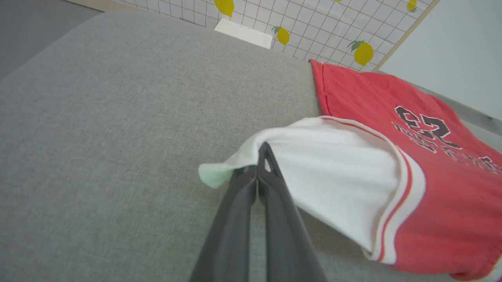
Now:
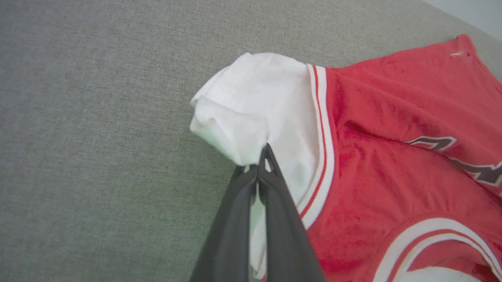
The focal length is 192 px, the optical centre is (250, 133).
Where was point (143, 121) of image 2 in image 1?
[188, 272]
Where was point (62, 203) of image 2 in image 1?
out of view
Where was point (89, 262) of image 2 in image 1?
out of view
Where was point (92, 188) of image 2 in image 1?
out of view
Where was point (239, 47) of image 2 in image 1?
hidden
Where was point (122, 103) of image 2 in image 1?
[170, 251]
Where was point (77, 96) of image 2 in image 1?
[126, 242]
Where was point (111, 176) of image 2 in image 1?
out of view
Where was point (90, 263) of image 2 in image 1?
out of view
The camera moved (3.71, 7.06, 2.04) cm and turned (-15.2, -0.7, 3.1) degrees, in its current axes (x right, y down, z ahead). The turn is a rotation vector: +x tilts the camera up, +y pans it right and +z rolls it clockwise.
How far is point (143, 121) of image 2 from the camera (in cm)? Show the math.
Same point in image 1: (188, 272)
Lens distortion: small
With the camera's turn undone = (188, 272) rotated by (15.2, 0.7, -3.1) degrees = (204, 208)
Disparity in y = 208 − 121 = 87 px
Pixels from centre = 208 − 133 = 75 px
Depth = (focal length × move down − pixels from centre × move ahead) ÷ disparity = (192 × 7.06 − 75 × 2.04) ÷ 87 = (1355.52 − 153) ÷ 87 = 1202.52 ÷ 87 = 13.8 cm
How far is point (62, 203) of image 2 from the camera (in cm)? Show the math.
Same point in image 1: out of view, so can't triangulate
Depth ≈ 11.0 cm
